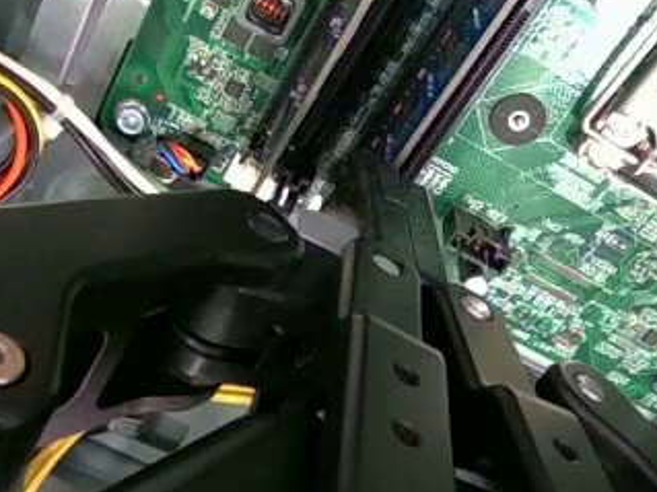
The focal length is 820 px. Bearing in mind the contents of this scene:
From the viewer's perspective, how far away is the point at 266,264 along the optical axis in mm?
112

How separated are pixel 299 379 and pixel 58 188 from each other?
120 millimetres

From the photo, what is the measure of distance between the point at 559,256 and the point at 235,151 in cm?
8.1

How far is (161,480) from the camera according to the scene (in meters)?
0.075

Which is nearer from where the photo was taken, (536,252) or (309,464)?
(309,464)

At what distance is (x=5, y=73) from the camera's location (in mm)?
163

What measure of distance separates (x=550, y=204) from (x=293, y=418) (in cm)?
11.6

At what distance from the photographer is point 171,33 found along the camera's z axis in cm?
17.3

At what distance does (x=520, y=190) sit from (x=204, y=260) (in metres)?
0.102

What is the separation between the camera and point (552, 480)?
0.290 ft

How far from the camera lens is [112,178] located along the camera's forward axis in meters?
0.182

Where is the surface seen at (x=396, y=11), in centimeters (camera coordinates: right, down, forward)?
(1.3, -4.6, 16.1)

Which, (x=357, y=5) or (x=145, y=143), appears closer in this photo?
(x=357, y=5)

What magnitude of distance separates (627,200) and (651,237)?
0.040ft

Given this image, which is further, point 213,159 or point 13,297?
point 213,159

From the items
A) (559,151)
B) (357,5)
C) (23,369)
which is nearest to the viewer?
(23,369)

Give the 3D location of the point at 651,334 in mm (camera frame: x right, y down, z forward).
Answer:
(81, 22, 206)

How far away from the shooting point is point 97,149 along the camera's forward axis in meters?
0.176

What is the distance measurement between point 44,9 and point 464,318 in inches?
4.56

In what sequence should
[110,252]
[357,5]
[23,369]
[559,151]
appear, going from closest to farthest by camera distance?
[23,369] < [110,252] < [357,5] < [559,151]

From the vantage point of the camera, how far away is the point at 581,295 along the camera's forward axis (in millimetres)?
202

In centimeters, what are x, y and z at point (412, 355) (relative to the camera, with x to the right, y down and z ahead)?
(1.0, 1.3, 10.0)

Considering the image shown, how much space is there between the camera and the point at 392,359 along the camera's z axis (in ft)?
0.317
